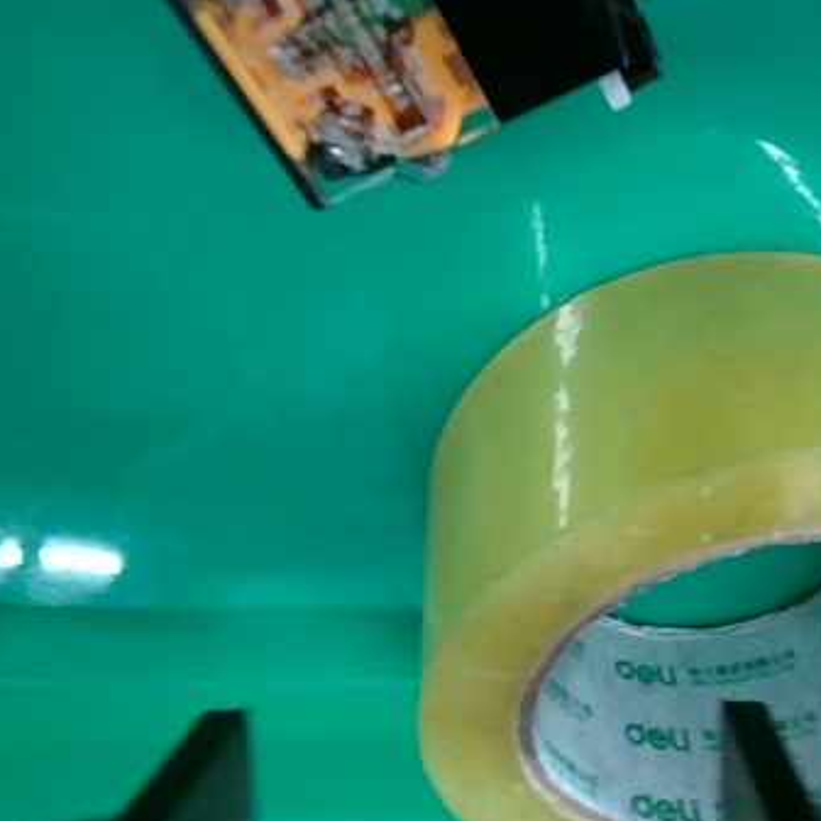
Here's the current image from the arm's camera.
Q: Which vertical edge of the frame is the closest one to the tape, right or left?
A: Right
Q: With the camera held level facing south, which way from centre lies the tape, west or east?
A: West
